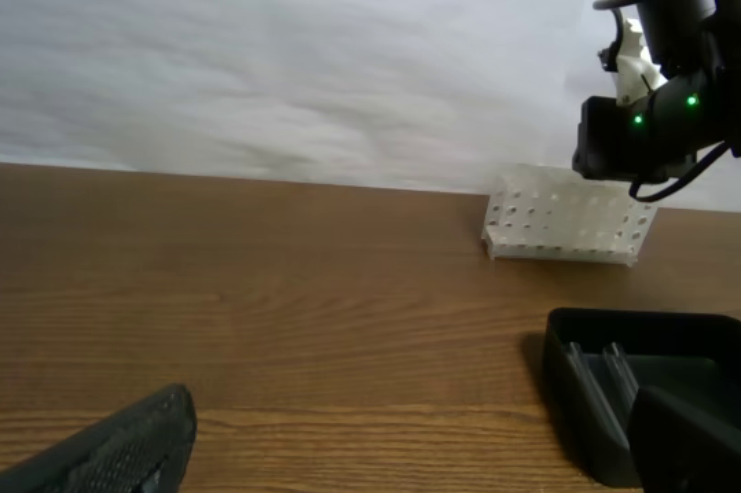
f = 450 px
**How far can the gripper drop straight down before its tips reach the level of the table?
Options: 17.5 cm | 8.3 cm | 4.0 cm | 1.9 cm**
17.5 cm

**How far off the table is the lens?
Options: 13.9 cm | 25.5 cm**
25.5 cm

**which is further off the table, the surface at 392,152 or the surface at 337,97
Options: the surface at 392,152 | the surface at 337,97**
the surface at 337,97

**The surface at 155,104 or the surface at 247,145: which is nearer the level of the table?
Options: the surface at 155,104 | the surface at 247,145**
the surface at 247,145

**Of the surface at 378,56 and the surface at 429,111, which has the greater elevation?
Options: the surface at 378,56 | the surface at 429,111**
the surface at 378,56

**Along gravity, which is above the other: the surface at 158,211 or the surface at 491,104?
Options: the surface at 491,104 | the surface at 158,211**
the surface at 491,104

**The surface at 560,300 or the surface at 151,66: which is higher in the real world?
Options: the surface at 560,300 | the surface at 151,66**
the surface at 151,66

